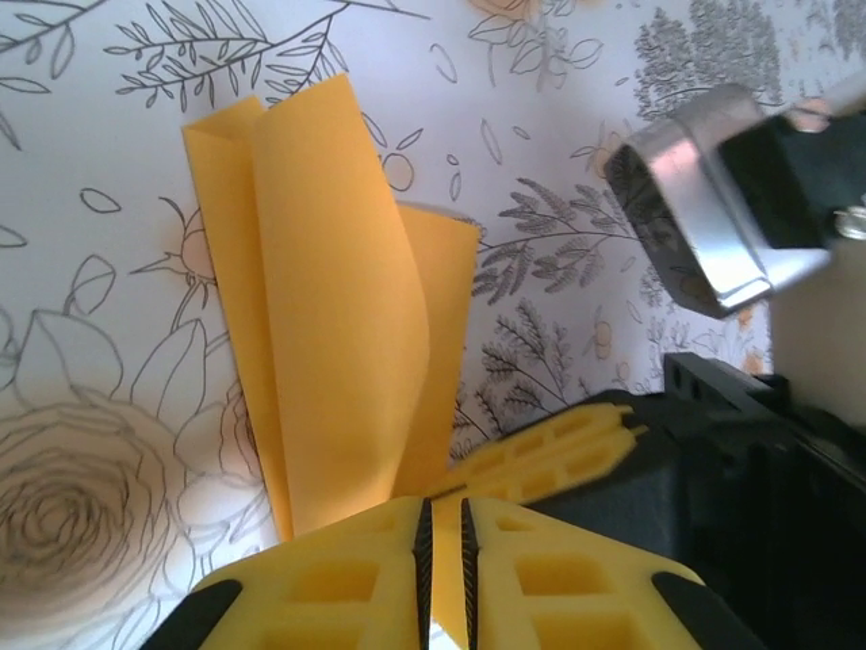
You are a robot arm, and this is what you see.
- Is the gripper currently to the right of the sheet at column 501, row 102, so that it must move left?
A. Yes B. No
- B
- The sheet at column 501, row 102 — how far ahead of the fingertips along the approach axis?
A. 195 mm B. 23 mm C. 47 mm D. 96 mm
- D
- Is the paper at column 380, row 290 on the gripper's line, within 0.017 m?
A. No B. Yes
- A
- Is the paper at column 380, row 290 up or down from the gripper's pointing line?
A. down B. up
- B
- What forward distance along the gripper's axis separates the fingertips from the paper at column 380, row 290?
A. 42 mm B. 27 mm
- A
